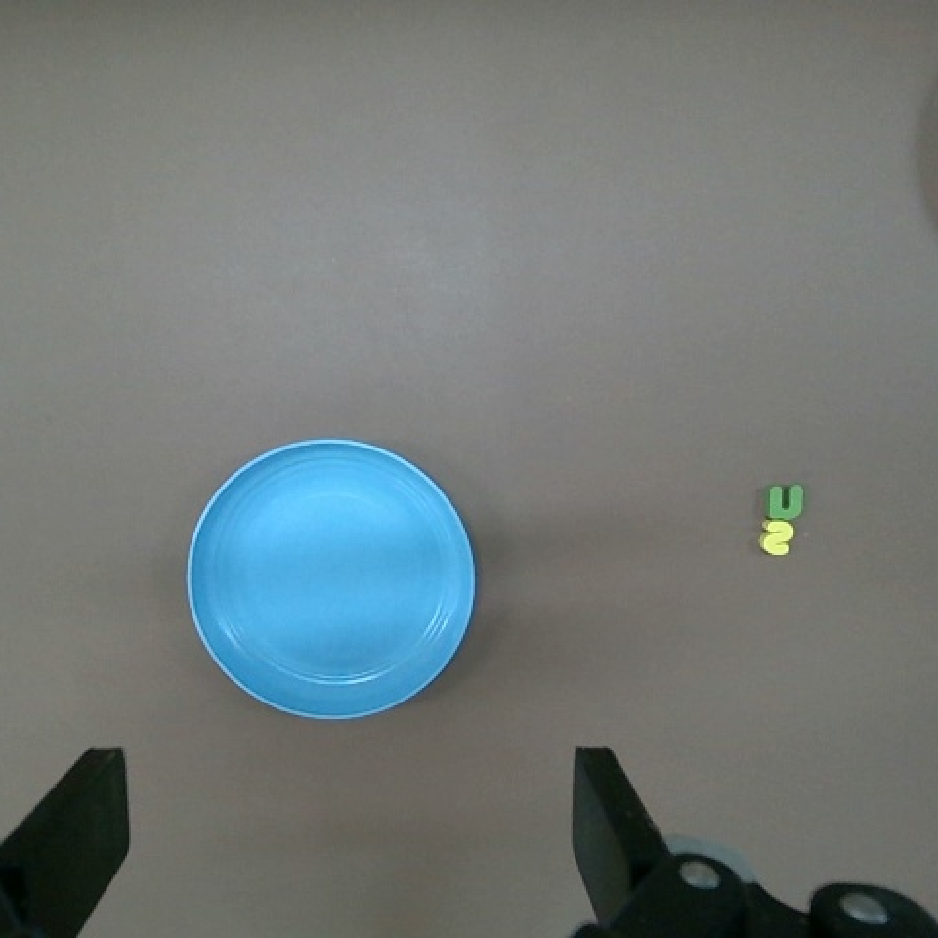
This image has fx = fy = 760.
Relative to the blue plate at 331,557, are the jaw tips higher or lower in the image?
In the image, the jaw tips appear lower than the blue plate at 331,557.

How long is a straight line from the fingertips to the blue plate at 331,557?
Around 37.5 cm, I'd say.

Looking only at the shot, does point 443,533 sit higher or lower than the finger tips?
In the shot, point 443,533 appears higher than the finger tips.

